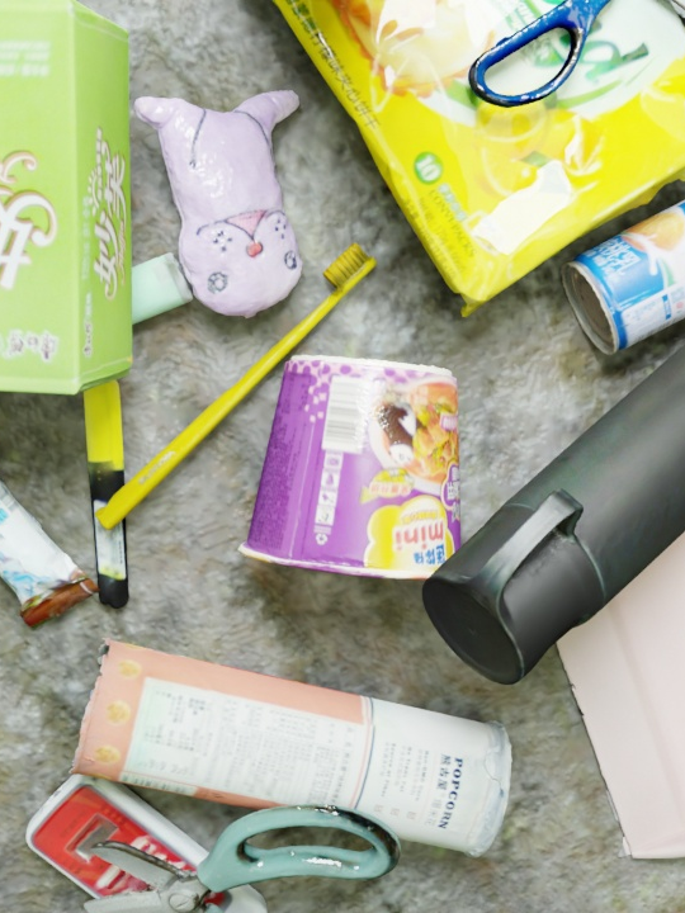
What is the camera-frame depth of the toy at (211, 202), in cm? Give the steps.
Opposite edges: (252, 96), (251, 316)
Actual span parallel to the image plane ≈ 10.6 cm
Span in the image = √((252 − 251)² + (316 − 96)²) = 220 px
Focal length ≈ 1160 px
Depth = focal length × actual span ÷ span in the image = 1160 × 10.6 ÷ 220 = 55.9 cm
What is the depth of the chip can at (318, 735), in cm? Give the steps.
Opposite edges: (84, 707), (507, 802)
Actual span parallel to the image plane ≈ 22.3 cm
Span in the image = √((507 − 84)² + (802 − 707)²) = 434 px
Depth = focal length × actual span ÷ span in the image = 1160 × 22.3 ÷ 434 = 59.6 cm
